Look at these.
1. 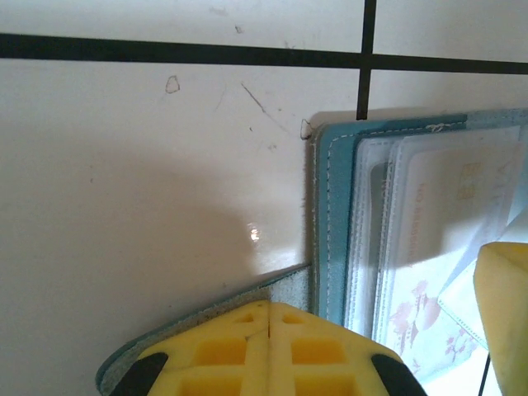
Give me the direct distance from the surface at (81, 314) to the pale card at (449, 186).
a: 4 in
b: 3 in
a
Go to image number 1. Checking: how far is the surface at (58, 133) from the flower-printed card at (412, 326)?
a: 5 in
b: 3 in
a
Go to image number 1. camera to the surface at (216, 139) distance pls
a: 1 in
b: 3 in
b
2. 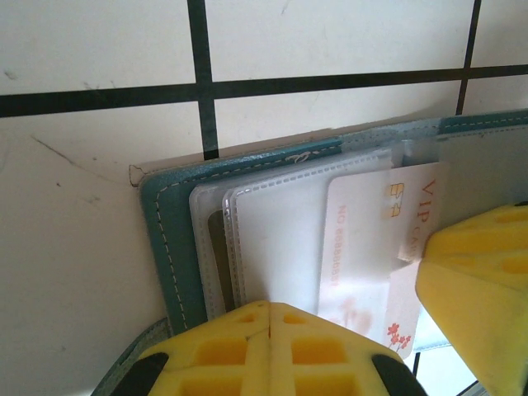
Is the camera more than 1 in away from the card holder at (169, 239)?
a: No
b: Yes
b
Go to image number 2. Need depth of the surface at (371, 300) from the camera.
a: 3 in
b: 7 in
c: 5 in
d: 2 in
c
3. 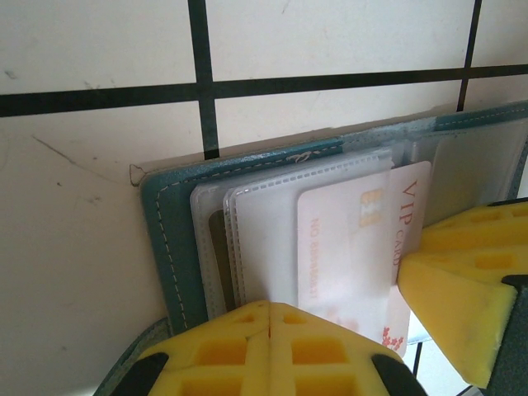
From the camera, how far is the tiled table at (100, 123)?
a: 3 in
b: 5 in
a
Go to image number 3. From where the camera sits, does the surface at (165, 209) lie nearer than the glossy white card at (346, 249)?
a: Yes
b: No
a
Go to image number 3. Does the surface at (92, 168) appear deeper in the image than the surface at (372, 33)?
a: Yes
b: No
b
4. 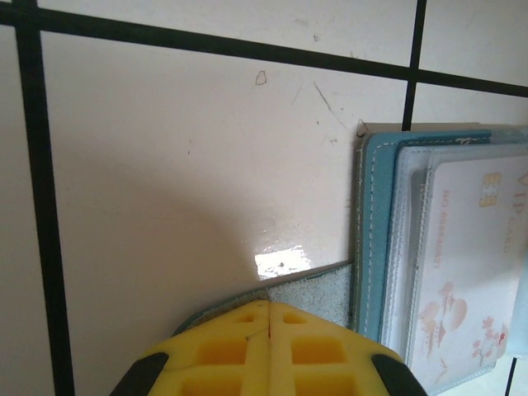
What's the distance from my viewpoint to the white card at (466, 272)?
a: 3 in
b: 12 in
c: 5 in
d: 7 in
c
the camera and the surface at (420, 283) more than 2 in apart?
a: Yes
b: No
a
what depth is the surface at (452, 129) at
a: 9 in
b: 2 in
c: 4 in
c
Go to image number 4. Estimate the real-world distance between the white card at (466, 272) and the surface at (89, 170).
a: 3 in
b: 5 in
b
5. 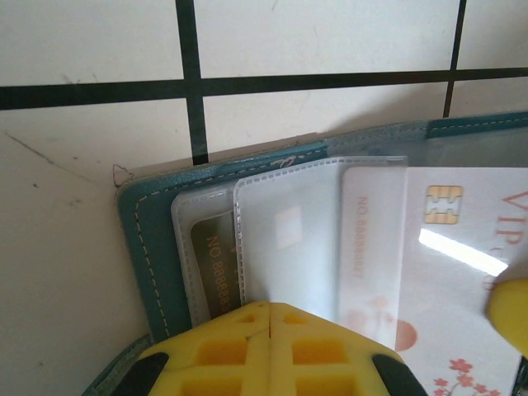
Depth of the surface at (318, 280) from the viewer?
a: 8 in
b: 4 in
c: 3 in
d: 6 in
b
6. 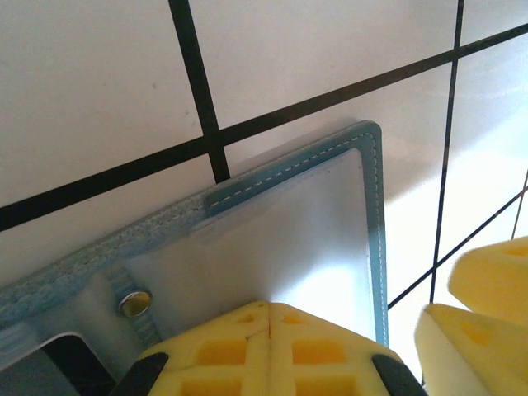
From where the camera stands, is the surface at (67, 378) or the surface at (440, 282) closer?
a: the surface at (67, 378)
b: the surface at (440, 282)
a
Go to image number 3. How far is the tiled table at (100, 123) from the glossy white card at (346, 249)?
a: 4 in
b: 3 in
b
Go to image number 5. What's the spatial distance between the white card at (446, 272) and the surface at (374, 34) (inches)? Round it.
3 in.
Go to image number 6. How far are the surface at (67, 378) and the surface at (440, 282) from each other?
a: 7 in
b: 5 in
a
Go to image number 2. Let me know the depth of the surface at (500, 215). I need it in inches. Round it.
5 in.
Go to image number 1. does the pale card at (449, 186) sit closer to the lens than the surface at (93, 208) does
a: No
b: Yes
a
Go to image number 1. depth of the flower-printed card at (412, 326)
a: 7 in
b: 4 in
b
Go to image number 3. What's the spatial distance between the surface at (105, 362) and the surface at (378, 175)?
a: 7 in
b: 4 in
b
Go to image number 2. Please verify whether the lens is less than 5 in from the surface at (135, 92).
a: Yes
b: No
a
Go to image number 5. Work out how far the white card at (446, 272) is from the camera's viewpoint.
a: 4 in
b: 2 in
a
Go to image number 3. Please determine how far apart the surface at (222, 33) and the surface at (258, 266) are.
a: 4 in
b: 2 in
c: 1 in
b
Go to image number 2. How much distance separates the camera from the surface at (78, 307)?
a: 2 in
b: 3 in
b
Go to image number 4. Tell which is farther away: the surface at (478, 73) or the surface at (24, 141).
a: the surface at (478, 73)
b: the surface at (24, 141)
a
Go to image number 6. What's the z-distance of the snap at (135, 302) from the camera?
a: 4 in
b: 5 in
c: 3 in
c
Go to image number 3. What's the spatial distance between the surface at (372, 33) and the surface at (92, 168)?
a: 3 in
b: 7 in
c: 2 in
a
